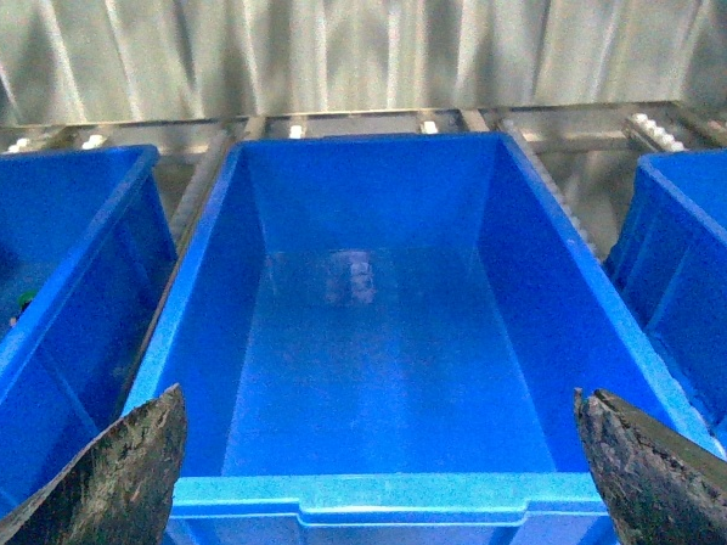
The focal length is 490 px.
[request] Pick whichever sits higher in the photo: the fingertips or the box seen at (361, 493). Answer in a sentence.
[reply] The fingertips are higher in the photo.
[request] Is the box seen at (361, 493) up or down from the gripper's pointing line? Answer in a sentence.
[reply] In gripper coordinates, the vertical direction toward the box seen at (361, 493) is down.
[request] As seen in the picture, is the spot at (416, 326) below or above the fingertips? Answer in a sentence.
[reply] The spot at (416, 326) appears above the fingertips in the picture.
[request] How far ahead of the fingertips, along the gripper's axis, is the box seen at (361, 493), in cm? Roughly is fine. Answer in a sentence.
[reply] Depth-wise, along the approach, the box seen at (361, 493) lies in front of the fingers by 9 centimeters.
